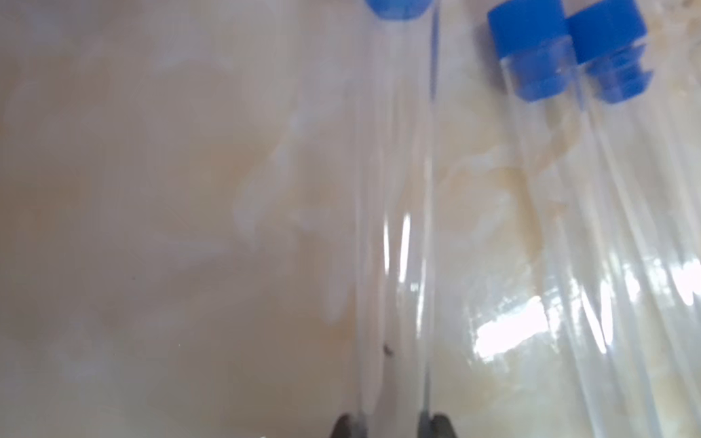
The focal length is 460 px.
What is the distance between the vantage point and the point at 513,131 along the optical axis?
102mm

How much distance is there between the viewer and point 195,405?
0.115 m

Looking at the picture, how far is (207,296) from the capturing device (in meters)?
0.110

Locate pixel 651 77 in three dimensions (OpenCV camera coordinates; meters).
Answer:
(0.070, -0.031, 0.098)

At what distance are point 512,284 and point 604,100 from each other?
0.148ft

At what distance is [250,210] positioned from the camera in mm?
107

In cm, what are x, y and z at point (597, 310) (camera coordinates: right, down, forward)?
(6.0, 2.0, 10.7)

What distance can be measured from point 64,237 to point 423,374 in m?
0.087

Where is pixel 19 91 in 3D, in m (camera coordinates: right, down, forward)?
(-0.072, -0.027, 0.105)

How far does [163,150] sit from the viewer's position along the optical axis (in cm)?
10.6

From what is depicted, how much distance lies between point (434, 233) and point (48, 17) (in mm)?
96

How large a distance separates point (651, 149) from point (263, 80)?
0.300 feet

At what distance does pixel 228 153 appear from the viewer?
105 mm

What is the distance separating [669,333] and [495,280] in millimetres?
45

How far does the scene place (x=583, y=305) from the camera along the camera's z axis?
0.107 m

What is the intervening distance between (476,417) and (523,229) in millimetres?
44

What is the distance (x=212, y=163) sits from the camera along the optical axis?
106 millimetres

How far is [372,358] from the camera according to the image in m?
0.111
